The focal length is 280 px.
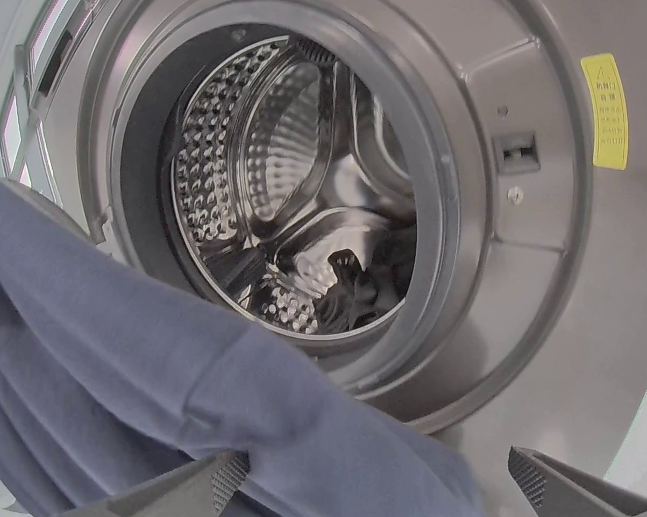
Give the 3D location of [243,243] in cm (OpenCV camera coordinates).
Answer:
(-16.7, -3.3, 58.7)

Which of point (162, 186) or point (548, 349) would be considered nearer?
point (548, 349)

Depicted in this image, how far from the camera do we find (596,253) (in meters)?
0.10

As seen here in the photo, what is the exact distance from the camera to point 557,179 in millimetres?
106

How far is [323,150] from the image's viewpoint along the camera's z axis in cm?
44.7

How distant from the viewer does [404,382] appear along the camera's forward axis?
18.9 cm

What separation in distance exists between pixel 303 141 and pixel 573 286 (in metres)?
0.45

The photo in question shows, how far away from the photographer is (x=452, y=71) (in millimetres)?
119

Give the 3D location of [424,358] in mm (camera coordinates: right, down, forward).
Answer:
(69, 68, 174)

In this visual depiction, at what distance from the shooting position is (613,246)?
0.10 metres

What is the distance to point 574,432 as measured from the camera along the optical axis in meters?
0.14

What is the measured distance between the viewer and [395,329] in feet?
0.58

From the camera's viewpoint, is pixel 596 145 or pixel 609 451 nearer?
pixel 596 145

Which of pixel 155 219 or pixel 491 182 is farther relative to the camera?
pixel 155 219

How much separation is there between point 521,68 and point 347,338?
259mm

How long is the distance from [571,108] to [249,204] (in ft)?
1.81

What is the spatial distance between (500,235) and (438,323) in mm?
67
